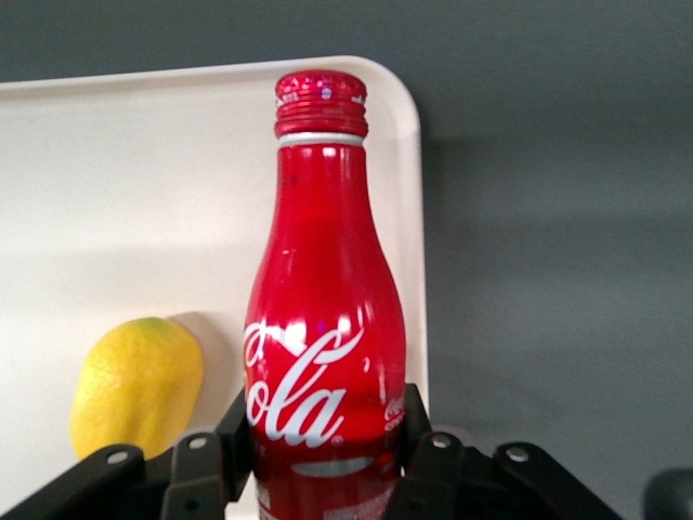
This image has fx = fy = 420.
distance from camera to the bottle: 11.0 centimeters.
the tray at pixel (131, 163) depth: 21.6 centimeters.
